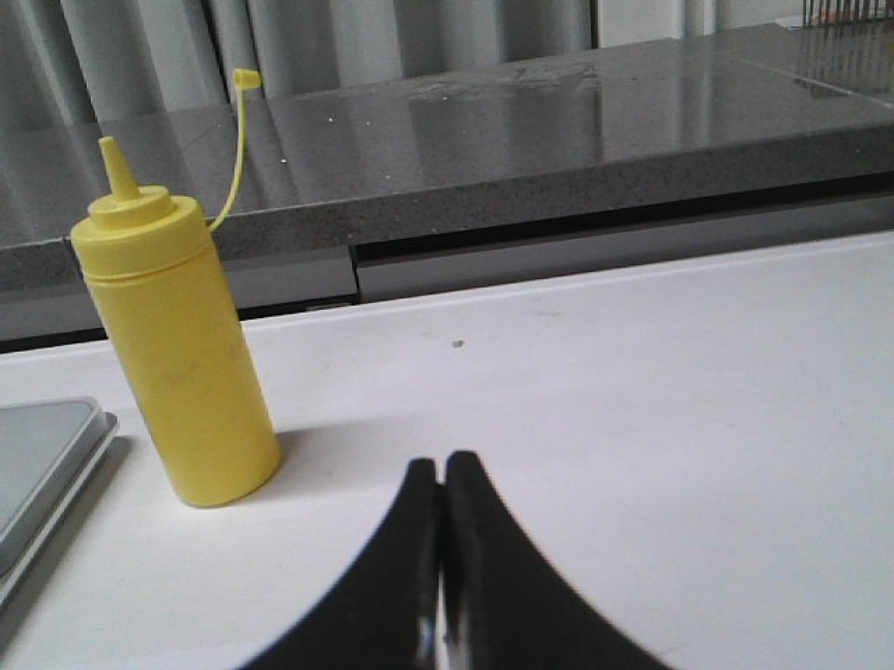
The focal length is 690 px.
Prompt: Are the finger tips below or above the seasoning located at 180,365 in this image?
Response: below

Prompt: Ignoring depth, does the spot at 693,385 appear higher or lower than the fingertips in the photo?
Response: higher

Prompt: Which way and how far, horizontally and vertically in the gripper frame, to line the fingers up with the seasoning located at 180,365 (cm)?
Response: left 13.1, down 6.7

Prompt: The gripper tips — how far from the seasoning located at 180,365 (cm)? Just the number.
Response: 25.4

